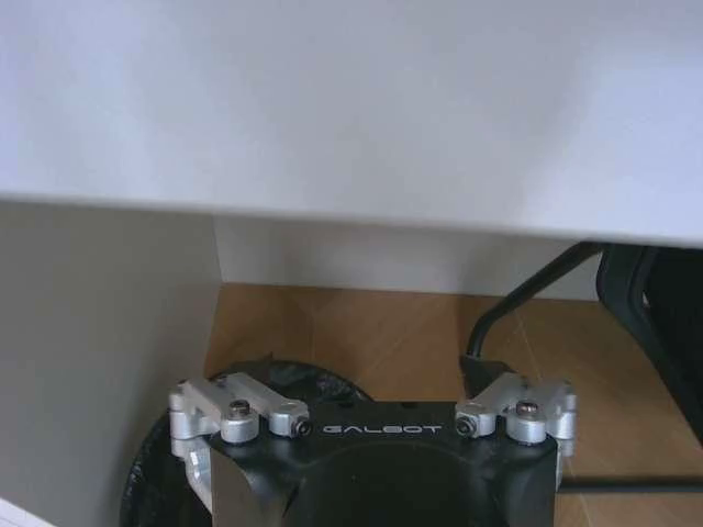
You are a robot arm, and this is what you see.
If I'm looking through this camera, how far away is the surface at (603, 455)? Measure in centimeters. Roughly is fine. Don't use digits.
Seventy-one centimetres

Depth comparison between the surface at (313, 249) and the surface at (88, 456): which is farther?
The surface at (313, 249)

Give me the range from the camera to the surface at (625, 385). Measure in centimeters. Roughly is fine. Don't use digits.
Eighty centimetres

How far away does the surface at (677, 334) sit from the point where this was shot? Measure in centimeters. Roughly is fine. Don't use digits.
Thirty-six centimetres

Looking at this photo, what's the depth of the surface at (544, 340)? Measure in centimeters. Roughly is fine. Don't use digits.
Eighty-five centimetres

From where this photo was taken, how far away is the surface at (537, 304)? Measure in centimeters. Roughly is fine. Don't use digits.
Ninety-one centimetres

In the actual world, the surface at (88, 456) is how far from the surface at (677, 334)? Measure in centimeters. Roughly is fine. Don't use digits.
Forty-eight centimetres

